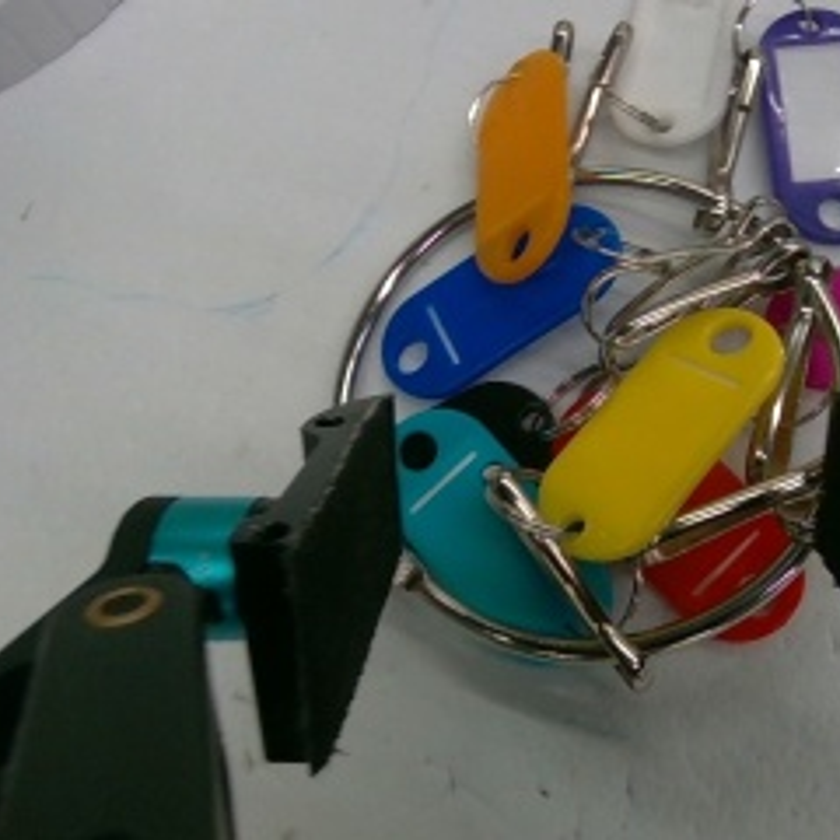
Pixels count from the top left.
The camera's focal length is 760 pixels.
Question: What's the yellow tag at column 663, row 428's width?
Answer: ~1.9 cm.

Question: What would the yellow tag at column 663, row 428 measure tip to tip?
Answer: ~4.6 cm.

